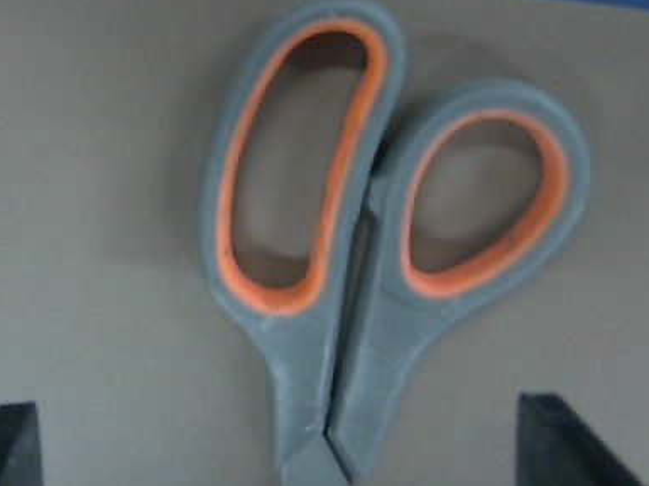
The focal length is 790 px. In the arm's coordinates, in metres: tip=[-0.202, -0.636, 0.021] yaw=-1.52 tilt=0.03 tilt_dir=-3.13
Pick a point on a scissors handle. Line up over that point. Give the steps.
Scissors handle: at (291, 323)
Going straight down, the gripper lands at: (269, 386)
Offset right in the picture ≈ 0.005 m
Offset up in the picture ≈ 0.016 m
Picture right, in the arm's axes = (cos(yaw), sin(yaw)) = (cos(-1.52), sin(-1.52)) = (0.051, -0.999)
Picture up, in the arm's axes = (-sin(yaw), cos(yaw)) = (0.999, 0.051)
Move = offset right × picture right + offset up × picture up = 0.005 × (0.051, -0.999) + 0.016 × (0.999, 0.051) = (0.016, -0.004) m
New position = tip + move = (-0.202, -0.636) + (0.016, -0.004) = (-0.186, -0.640) m
Distance to move = √(0.016² + (-0.004)²) = 0.016 m
Lined up to begin with (within 0.02 m)? 0.016 < 0.02, so yes
